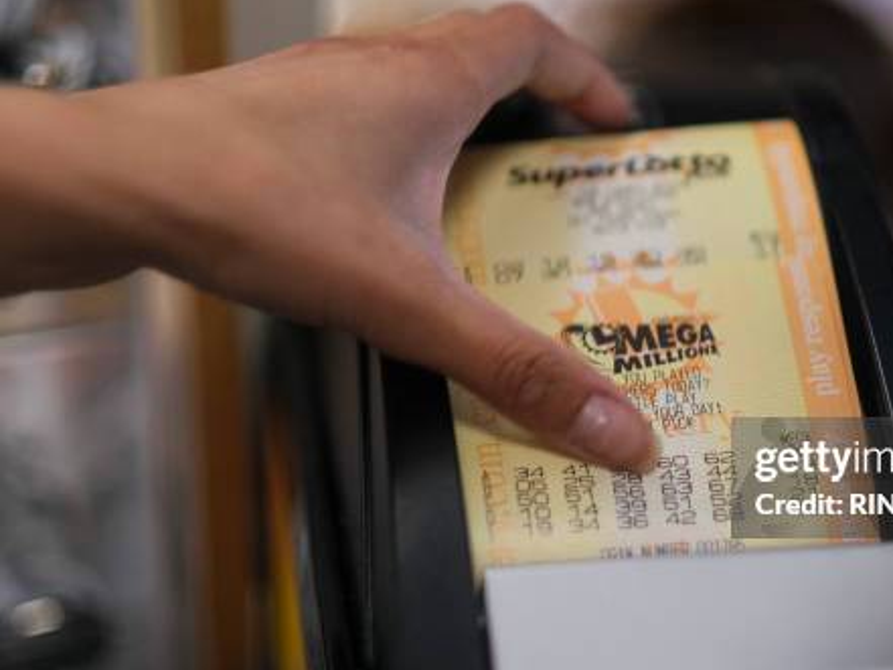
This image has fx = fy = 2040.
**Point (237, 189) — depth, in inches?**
15.3 in from the camera.

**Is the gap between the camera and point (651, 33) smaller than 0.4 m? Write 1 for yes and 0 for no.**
0

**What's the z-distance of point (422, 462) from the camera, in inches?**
Estimated at 15.8 in.

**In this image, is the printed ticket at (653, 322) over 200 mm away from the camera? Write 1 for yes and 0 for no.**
1

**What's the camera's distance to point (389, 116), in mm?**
Depth: 409 mm.

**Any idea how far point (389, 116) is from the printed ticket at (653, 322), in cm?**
Looks like 6.7 cm.

